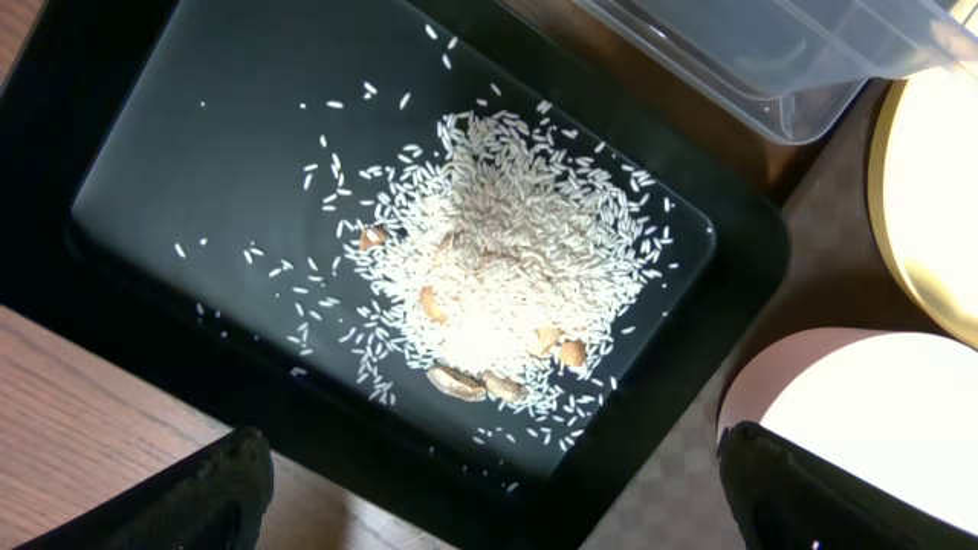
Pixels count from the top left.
The gripper's vertical error to the black tray at pixel (72,78), expressed in its own frame, is 58 mm up.
To grasp the black tray at pixel (72,78), the jaws have to slide left.
The black tray at pixel (72,78) has a depth from the camera of 179 mm.
